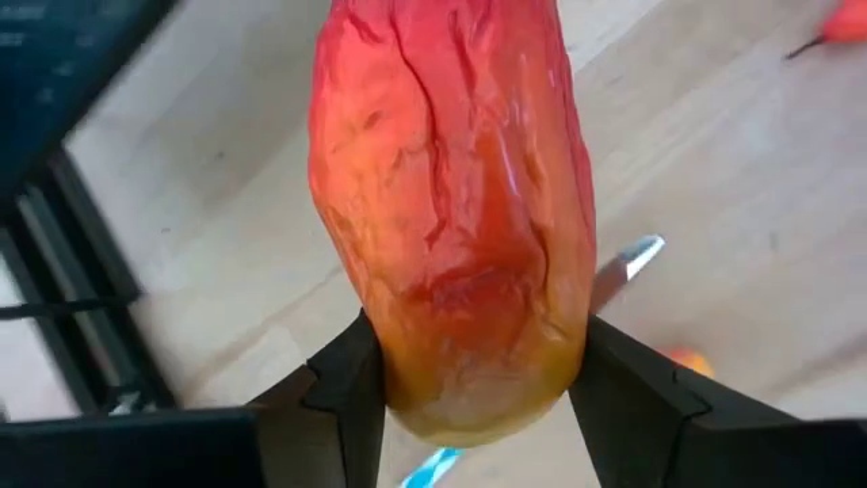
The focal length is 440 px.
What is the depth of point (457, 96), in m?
0.075
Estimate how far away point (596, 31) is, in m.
0.240
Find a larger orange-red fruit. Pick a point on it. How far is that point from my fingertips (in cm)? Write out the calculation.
Where the fingertips would meet: at (477, 325), depth ~ 11.0 cm
Larger orange-red fruit: at (454, 216), depth ~ 7.7 cm
Ahead = object depth - fingertip depth = 7.7 - 11.0 = -3.3 cm
Right of the fingertips ~ -0.7 cm
Down from the fingertips ~ -2.5 cm
Total distance = sqrt(ahead**2 + right**2 + down**2) = sqrt((-3.3)**2 + (-0.7)**2 + (-2.5)**2) = 4.2 cm
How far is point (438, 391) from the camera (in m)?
0.084
